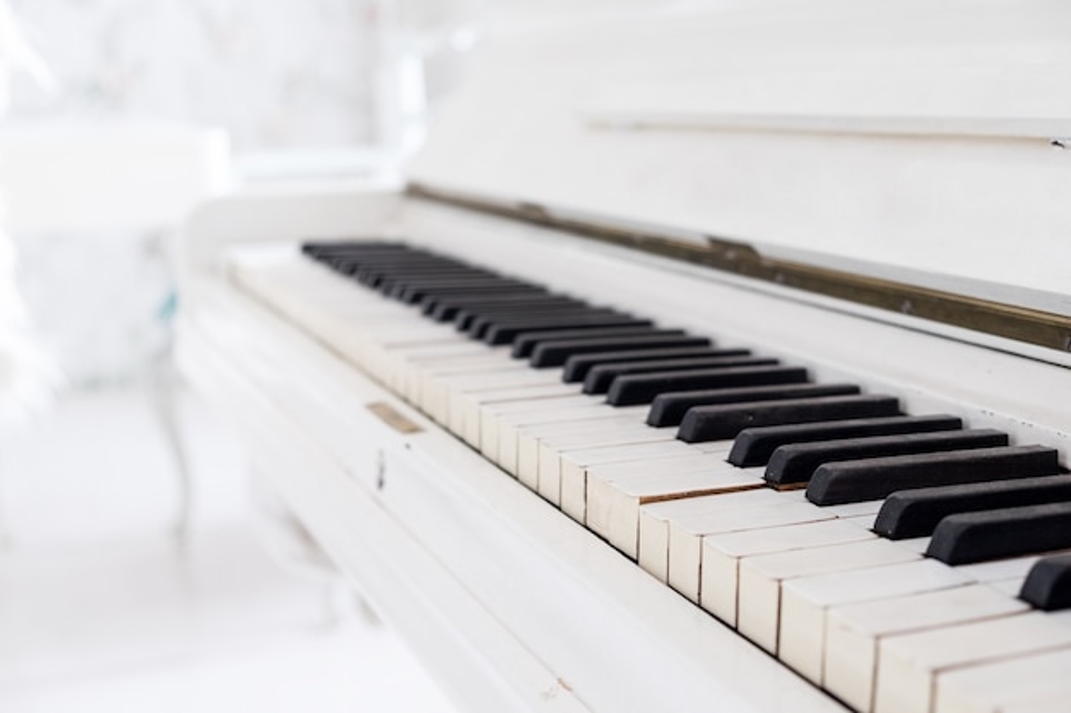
[request] Jaw opening for the black piano key at (926, 472)?
[reply] approximately 1.0 centimeters
[request] How far away does the black piano key at (926, 472) sit from the point where this was shot?
[reply] approximately 64.2 centimeters
